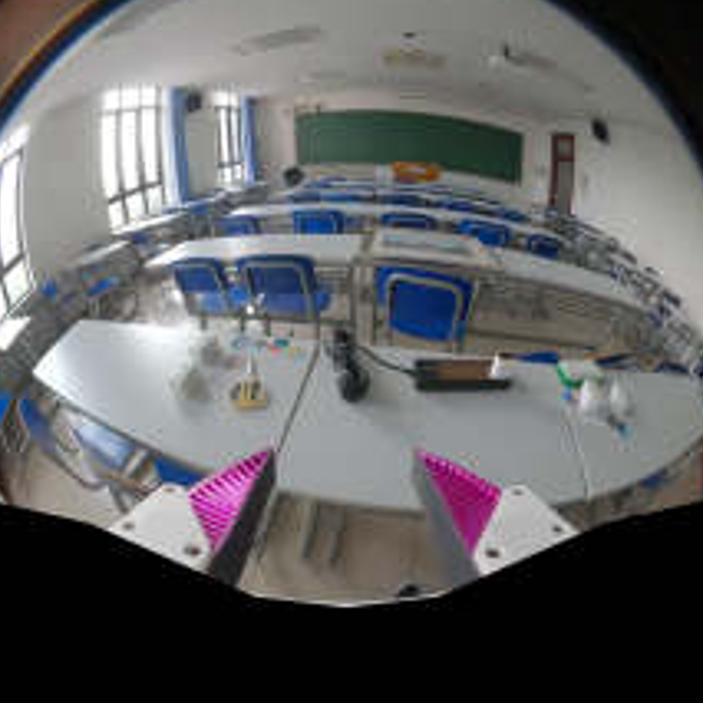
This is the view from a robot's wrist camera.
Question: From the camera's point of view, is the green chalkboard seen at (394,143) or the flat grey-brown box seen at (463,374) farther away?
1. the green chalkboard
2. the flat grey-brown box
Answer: 1

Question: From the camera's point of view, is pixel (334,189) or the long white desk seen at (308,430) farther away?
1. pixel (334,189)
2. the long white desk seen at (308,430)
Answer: 1

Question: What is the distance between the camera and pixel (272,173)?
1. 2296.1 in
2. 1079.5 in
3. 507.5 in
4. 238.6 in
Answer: 4

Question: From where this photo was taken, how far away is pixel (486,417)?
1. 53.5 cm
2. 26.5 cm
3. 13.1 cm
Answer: 1

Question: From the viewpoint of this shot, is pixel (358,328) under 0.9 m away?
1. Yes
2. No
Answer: 2

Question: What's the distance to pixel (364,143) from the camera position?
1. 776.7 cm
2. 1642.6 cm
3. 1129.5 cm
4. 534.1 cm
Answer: 4

